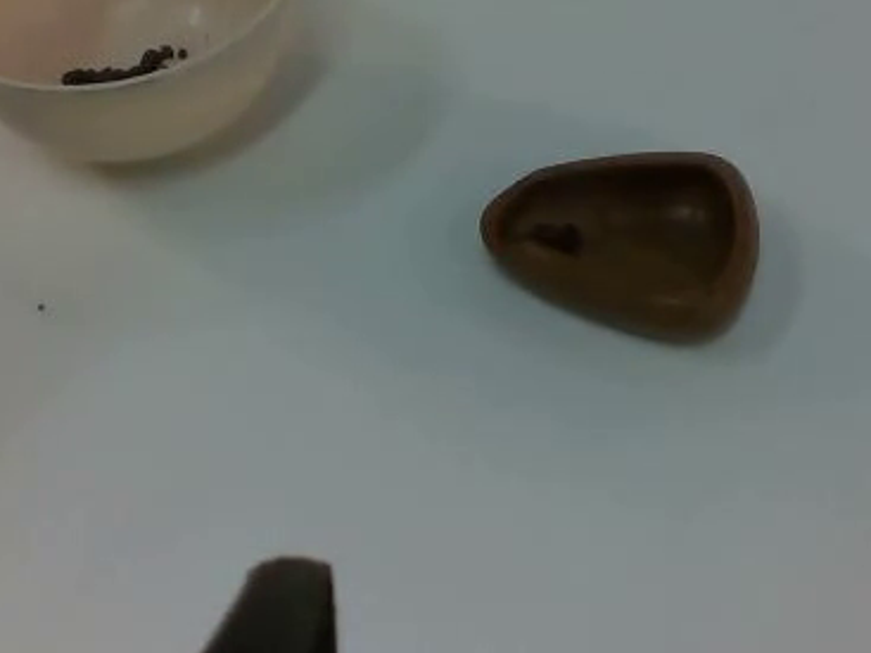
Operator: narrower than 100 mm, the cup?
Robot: yes
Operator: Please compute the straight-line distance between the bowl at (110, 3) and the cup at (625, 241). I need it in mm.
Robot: 246 mm
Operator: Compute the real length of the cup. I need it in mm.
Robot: 93 mm
